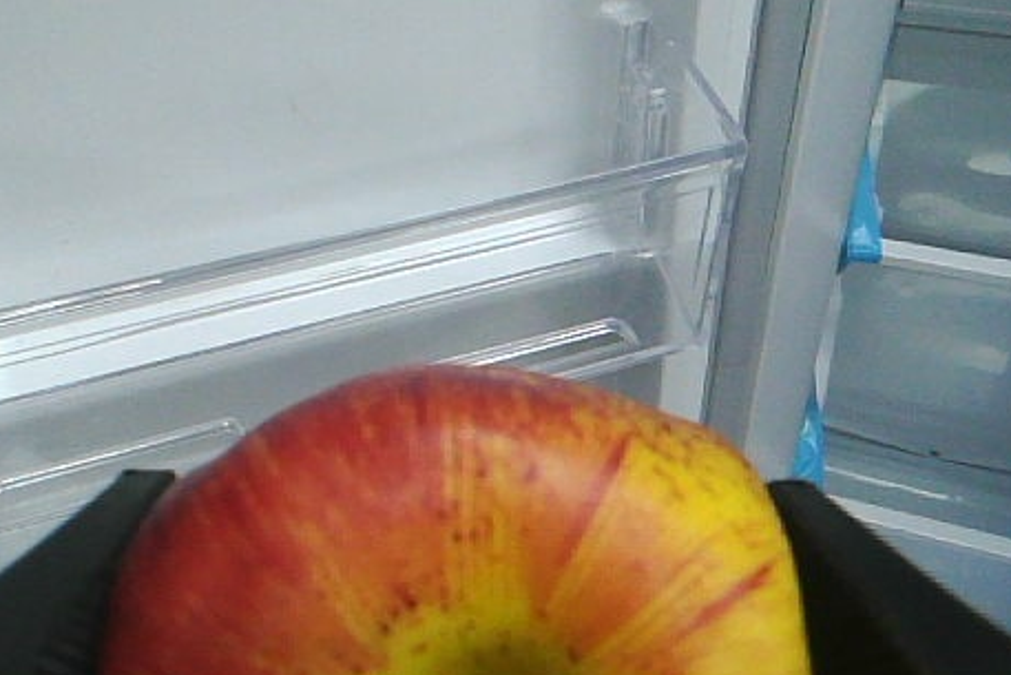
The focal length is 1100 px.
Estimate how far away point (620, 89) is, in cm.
35.8
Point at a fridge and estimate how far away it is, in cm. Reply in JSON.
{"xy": [753, 107], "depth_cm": 36.6}
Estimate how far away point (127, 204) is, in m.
0.339
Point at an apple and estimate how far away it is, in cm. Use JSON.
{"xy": [463, 605], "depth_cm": 8.7}
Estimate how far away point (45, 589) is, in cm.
9.0
